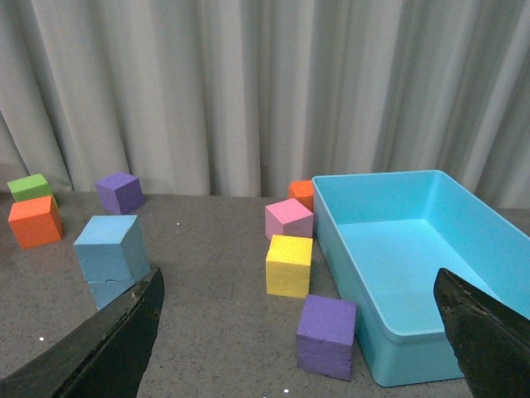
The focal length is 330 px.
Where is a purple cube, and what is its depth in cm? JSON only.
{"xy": [326, 327], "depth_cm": 34.8}
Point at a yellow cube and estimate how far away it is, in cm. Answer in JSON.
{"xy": [287, 263], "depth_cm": 43.3}
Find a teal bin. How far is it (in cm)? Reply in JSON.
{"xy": [389, 228], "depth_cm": 61.0}
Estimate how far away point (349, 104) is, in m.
0.654
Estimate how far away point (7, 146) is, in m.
0.678
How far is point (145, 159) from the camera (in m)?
0.705
